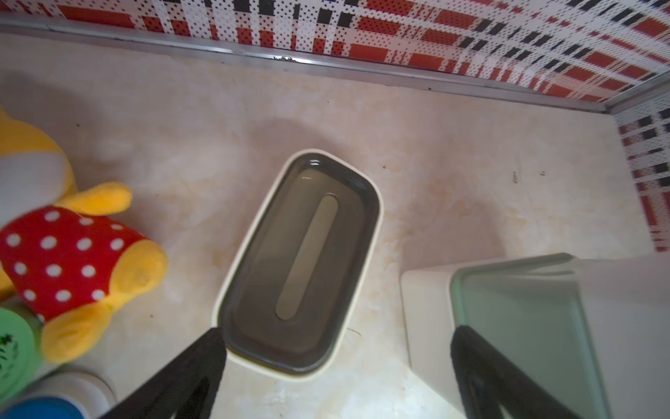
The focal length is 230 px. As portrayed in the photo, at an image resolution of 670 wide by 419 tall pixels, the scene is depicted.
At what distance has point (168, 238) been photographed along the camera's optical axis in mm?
255

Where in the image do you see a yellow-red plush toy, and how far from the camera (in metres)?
(72, 253), 0.181 metres

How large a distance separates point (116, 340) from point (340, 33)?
450mm

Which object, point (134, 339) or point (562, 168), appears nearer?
point (134, 339)

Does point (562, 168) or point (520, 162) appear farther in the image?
point (562, 168)

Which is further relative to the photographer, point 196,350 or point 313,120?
point 313,120

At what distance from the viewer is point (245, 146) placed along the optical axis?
299mm

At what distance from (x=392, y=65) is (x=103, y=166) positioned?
430mm

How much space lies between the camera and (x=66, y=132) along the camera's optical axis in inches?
9.73

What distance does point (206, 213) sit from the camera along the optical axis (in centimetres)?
27.1

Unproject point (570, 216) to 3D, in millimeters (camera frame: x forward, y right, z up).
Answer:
(449, 443, -16)

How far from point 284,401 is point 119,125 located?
0.340 metres

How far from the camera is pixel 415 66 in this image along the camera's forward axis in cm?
43.9

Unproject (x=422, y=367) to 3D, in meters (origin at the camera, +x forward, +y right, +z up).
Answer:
(0.280, 0.100, -0.178)

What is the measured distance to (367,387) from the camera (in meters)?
0.284

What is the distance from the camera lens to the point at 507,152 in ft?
1.419

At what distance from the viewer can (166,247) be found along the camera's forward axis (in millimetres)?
253

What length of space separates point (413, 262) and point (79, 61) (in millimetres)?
464

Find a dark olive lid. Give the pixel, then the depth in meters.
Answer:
(301, 261), 0.228 meters
